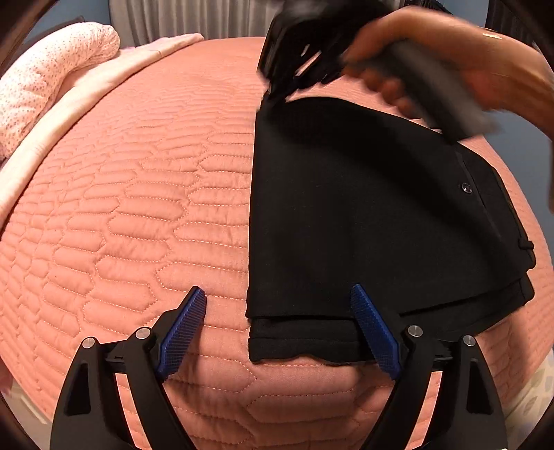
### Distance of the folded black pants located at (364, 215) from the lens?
I'd say 15.5 cm.

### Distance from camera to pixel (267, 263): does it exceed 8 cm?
yep

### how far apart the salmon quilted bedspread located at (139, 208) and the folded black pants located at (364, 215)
18.6 cm

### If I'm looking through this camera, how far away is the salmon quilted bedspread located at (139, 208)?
Maybe 15.6 cm.

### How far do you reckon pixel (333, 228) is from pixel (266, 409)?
It comes to 12.5 cm.

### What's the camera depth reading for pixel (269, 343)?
About 10.8 cm.

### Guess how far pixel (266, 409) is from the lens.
I'd estimate 9.1 cm.

